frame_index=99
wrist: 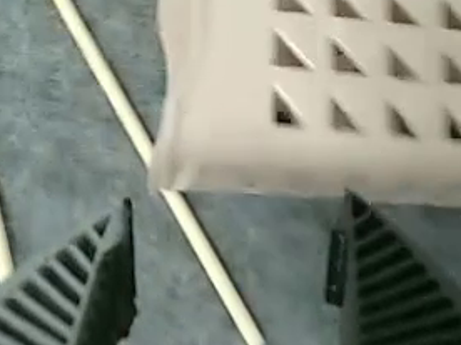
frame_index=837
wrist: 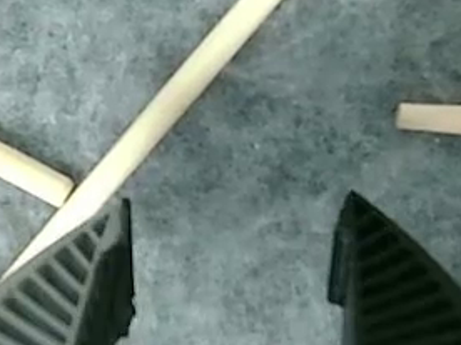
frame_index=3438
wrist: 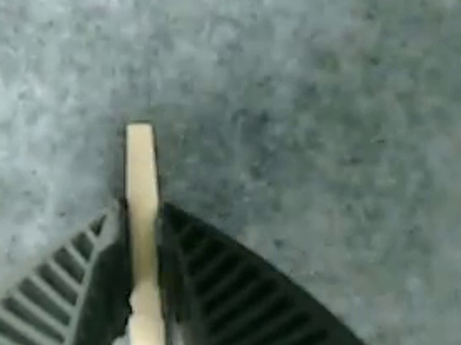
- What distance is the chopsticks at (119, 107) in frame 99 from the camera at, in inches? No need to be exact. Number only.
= 10
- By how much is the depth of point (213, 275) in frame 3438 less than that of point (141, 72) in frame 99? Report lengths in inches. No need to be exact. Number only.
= 6
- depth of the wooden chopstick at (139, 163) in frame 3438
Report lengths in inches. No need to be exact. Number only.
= 5
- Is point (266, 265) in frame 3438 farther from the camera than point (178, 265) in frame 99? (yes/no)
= No.
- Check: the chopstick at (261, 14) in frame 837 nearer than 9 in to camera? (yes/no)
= Yes.
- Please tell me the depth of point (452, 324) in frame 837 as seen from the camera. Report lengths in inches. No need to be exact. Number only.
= 4
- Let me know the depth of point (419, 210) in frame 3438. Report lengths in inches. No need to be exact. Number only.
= 5
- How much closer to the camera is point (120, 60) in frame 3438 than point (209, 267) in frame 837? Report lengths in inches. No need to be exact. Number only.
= 1
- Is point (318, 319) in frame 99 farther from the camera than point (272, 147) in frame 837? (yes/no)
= Yes.
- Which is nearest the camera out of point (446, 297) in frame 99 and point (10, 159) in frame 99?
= point (446, 297) in frame 99
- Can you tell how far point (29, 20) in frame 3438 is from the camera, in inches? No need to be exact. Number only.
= 5
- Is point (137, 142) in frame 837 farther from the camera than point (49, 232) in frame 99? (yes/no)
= No.
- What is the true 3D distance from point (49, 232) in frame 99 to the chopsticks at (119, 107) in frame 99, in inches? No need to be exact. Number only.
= 2
